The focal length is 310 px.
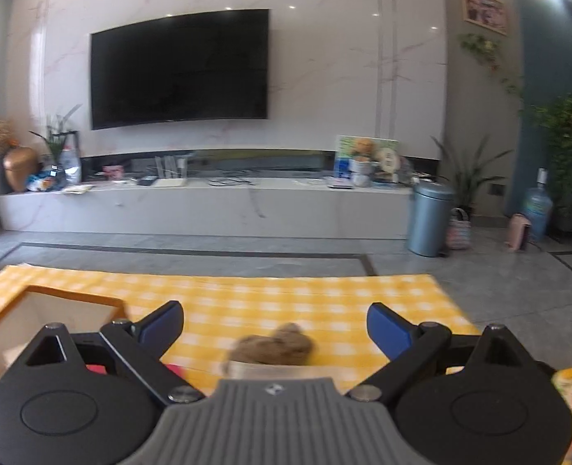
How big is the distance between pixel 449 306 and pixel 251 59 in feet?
5.261

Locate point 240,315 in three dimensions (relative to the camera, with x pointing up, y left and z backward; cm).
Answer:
(-15.3, 8.3, -55.0)

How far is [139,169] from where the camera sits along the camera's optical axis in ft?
6.241

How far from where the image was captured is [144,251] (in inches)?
63.46

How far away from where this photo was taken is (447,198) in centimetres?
152.8

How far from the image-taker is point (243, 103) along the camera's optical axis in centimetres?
167.0

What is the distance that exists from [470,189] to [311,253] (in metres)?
1.155

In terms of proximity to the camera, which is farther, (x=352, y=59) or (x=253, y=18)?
(x=352, y=59)

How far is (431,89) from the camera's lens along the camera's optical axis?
5.602ft

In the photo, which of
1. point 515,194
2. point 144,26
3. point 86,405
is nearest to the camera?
point 86,405

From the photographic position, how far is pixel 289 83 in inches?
67.35

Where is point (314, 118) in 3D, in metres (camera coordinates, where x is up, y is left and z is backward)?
(0.699, -0.179, -1.803)

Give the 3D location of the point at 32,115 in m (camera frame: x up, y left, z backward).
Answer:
(0.911, 1.964, -1.661)

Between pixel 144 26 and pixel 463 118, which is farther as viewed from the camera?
pixel 463 118

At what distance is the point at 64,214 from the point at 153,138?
838 millimetres

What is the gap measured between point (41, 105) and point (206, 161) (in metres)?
1.457

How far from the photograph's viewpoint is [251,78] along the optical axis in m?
1.609

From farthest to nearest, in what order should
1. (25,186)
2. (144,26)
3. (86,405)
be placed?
(25,186) > (144,26) > (86,405)

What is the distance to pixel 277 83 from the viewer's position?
1.709 meters

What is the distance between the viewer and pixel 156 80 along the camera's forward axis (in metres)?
1.584

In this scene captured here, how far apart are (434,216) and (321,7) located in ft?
4.659

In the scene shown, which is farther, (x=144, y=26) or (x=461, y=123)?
(x=461, y=123)

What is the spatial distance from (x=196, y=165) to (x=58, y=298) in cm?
162.9
